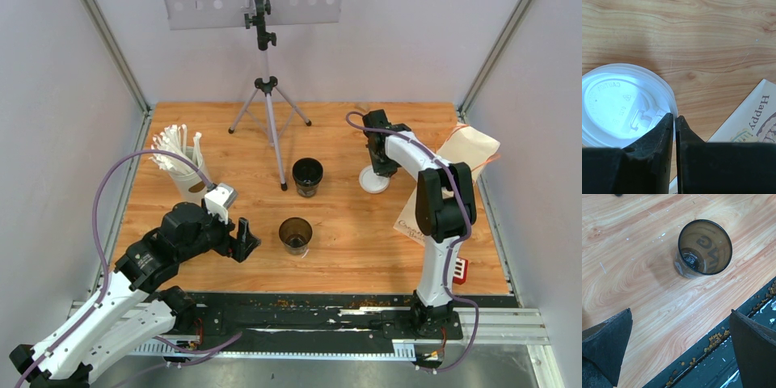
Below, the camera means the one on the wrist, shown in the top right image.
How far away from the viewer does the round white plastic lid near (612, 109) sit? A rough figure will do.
6 inches

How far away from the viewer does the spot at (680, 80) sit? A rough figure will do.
7 inches

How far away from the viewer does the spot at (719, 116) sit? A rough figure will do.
9 inches

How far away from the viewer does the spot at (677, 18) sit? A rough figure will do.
6 inches

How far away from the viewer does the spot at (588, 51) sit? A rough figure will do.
6 inches

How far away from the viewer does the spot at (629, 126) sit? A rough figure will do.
7 inches

